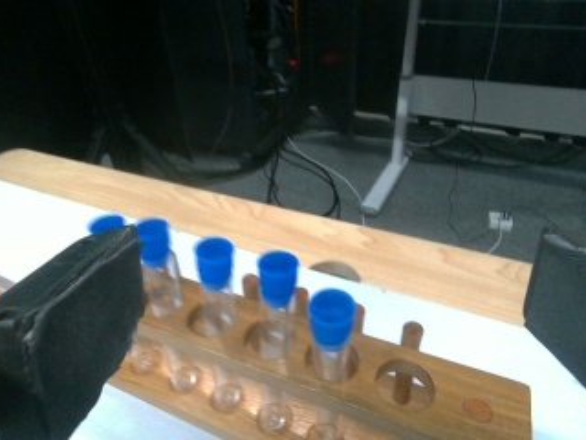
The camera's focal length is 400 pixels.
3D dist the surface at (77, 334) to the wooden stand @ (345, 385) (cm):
11.7
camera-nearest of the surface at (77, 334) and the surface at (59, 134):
surface at (77, 334)
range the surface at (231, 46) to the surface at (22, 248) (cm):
123.4
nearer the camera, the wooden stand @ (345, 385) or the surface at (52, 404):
surface at (52, 404)
